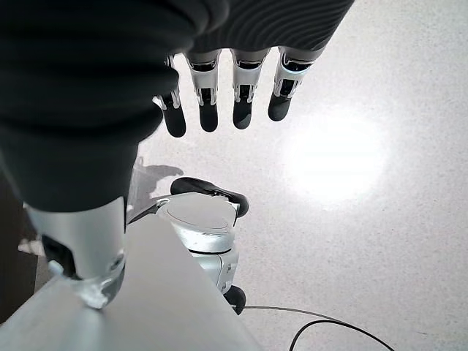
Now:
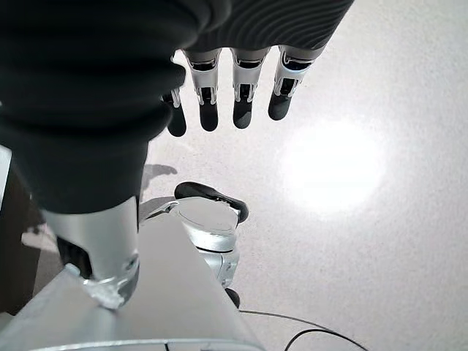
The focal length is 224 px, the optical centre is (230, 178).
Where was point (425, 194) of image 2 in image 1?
[435, 175]
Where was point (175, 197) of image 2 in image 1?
[171, 194]
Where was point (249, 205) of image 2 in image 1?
[250, 198]
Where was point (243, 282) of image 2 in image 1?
[247, 278]
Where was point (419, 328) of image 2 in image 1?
[435, 316]
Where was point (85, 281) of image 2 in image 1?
on the gripper
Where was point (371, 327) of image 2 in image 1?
[385, 318]
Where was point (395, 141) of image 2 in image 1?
[401, 121]
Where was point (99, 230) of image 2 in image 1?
on the gripper
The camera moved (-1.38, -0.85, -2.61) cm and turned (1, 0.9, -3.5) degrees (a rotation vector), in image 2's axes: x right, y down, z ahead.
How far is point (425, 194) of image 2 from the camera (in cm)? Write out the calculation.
Match in image 1: (435, 175)
Lens distortion: small
With the camera's turn undone = (435, 175) rotated by (-1, -0.9, 3.5) degrees = (428, 191)
Shift in x = 428 - 425 = 3 px, too small to triangulate
Depth ~ 56.9 cm
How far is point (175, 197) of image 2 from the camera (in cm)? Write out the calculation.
Match in image 1: (171, 194)
Lens distortion: small
With the camera's turn undone = (171, 194) rotated by (-1, -0.9, 3.5) degrees = (166, 194)
Shift in x = 166 - 175 = -9 px, too small to triangulate
Depth ~ 60.5 cm
